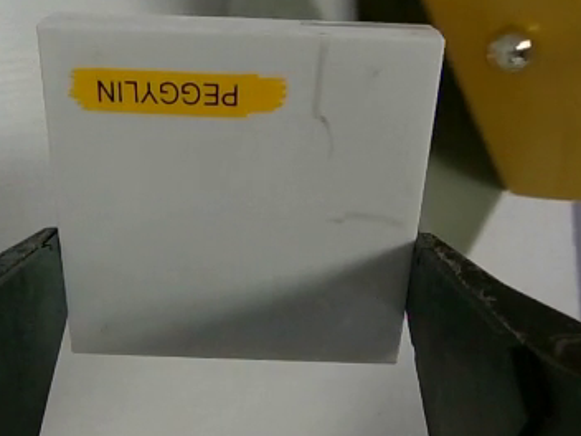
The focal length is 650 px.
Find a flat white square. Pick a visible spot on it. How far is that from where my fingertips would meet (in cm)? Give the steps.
Where the fingertips would meet: pixel (236, 246), depth ≈ 14.9 cm
Flat white square: pixel (240, 167), depth ≈ 13.0 cm
Forward = object depth - fingertip depth = 13.0 - 14.9 = -1.9 cm
Right of the fingertips ≈ 0.1 cm
Down from the fingertips ≈ -1.8 cm
Straight-line distance = √(forward² + right² + down²) = √((-1.9)² + 0.1² + (-1.8)²) = 2.6 cm
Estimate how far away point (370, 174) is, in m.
0.131
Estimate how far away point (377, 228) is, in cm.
13.6
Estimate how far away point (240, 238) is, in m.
0.136
